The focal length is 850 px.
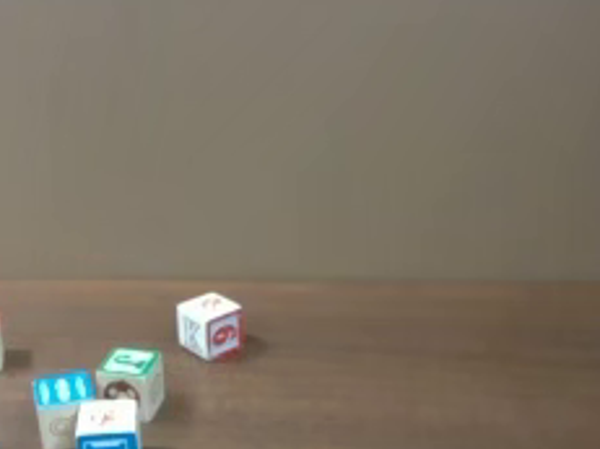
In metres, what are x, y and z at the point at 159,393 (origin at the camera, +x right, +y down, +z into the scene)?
(-0.078, 0.093, 0.456)

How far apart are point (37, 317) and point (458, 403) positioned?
0.292 m

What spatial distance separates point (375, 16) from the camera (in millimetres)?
573

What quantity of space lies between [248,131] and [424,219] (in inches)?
5.55

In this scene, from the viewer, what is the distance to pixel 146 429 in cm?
44.3

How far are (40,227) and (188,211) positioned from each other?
11.6 cm

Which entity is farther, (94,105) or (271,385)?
(94,105)

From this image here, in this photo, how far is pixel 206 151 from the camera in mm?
606

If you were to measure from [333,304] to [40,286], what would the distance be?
0.223 m

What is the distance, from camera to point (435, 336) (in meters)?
0.550

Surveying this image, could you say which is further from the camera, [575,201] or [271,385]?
[575,201]

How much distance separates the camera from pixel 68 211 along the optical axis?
0.624 metres

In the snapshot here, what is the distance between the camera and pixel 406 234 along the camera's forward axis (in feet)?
2.058

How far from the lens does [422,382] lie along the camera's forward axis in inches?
19.38

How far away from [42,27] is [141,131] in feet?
0.321

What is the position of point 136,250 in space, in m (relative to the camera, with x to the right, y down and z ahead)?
(-0.126, 0.020, 0.635)

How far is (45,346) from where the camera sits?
0.532 meters

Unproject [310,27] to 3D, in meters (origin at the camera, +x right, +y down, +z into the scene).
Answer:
(0.004, -0.129, 0.576)

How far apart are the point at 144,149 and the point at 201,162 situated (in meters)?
0.042

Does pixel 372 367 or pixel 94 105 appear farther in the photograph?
pixel 94 105

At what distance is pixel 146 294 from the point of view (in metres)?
0.607
